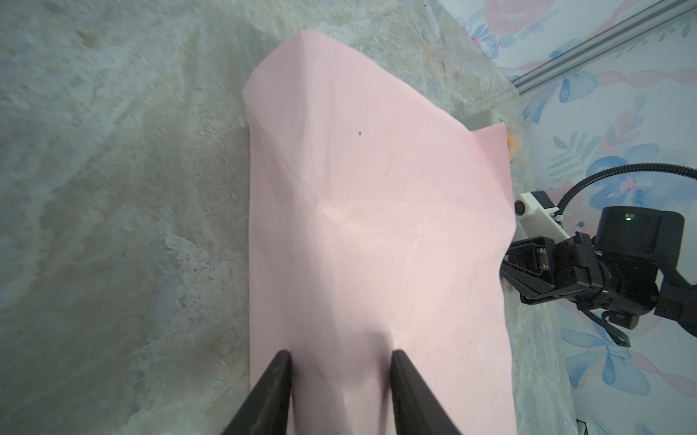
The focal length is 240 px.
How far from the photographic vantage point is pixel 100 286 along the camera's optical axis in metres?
0.102

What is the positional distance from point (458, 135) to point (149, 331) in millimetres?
183

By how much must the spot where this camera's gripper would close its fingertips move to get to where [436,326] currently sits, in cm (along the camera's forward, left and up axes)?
(2.0, -4.4, 0.6)

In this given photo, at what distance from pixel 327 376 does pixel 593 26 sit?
77.1 centimetres

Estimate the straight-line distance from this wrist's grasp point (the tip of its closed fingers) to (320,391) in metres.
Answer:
0.022

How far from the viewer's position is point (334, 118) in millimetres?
85

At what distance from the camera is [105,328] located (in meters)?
0.101

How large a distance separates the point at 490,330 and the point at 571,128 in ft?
2.142

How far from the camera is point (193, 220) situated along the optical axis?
126 millimetres

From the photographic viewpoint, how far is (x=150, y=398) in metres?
0.106

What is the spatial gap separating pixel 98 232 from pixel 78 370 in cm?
5.1

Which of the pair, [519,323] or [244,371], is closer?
[244,371]

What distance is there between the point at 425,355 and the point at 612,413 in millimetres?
703

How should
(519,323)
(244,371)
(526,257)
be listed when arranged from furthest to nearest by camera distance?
1. (519,323)
2. (526,257)
3. (244,371)

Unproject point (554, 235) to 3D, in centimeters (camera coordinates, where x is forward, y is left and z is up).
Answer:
(32.7, -28.4, -1.6)

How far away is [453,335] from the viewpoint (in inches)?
4.84

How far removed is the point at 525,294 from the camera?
31.3 cm

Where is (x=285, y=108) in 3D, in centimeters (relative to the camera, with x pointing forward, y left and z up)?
(8.4, 2.0, 3.7)

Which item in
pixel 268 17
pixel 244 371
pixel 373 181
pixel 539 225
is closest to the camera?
pixel 373 181

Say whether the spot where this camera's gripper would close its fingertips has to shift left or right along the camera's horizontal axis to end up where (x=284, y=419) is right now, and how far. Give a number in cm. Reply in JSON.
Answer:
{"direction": "left", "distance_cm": 1.9}

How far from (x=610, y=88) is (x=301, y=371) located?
0.788m

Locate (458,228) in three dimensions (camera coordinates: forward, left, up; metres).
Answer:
(0.132, -0.062, -0.003)

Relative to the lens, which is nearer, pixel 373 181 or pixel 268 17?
pixel 373 181

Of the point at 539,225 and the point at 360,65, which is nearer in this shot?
the point at 360,65

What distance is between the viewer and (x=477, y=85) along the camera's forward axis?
0.421 m

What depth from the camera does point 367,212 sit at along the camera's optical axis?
0.089 m

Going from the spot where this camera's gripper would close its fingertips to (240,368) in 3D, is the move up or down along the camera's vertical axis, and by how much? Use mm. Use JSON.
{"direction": "down", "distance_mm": 21}
